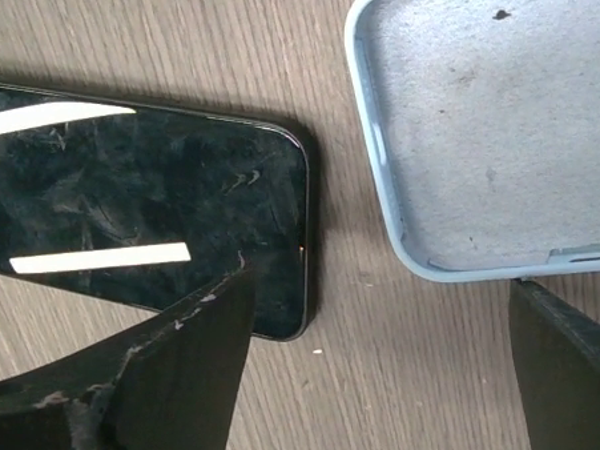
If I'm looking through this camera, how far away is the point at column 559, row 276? approx. 5.7 in
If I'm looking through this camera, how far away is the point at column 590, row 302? approx. 5.7 in
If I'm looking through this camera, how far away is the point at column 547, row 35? approx. 4.8 in
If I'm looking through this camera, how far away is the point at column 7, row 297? approx. 9.6 in
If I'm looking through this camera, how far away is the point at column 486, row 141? approx. 5.4 in
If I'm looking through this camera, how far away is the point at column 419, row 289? approx. 6.4 in
